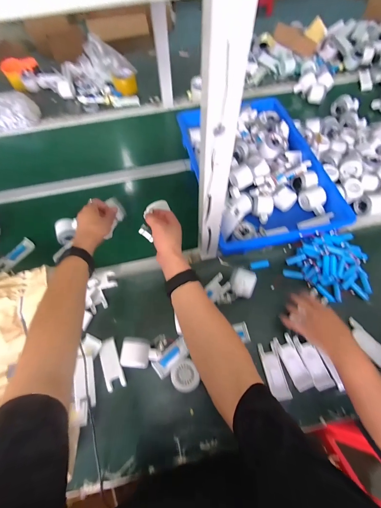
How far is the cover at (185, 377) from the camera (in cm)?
47.3
